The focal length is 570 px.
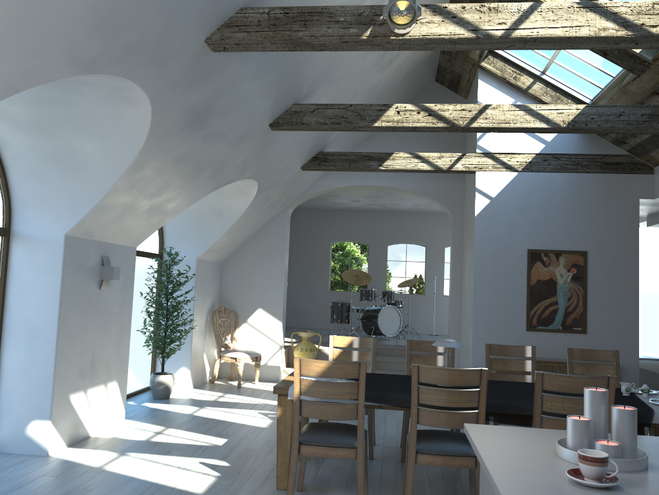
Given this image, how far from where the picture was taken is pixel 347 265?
1417cm

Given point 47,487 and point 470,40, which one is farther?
point 47,487

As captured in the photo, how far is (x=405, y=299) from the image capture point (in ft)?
45.4

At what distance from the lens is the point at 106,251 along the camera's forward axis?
215 inches

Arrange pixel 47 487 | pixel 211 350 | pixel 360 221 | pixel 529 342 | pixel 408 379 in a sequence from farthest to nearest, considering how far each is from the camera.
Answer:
pixel 360 221, pixel 211 350, pixel 529 342, pixel 408 379, pixel 47 487

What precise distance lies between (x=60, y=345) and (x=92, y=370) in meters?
0.61

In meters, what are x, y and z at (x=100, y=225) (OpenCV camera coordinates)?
(-2.04, -0.20, 5.08)

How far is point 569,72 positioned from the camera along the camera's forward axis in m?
6.99

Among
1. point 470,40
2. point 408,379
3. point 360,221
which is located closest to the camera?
point 470,40

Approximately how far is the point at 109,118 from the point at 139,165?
0.52 m

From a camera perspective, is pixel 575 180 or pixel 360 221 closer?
pixel 575 180

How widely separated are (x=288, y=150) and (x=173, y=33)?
334 cm

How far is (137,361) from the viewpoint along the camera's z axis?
24.3 ft

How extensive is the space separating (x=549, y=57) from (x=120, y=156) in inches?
205

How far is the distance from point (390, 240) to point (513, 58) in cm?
701

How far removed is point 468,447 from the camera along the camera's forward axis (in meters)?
3.62

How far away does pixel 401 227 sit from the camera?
1398 cm

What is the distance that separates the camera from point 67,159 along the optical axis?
15.2 feet

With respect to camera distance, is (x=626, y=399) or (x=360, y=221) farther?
(x=360, y=221)

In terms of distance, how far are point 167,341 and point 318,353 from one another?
293 cm

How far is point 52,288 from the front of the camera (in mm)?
4763

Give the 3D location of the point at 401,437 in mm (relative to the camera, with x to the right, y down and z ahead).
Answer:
(682, 1791, 5376)

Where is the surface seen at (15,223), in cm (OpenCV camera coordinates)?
(-267, -20, 484)
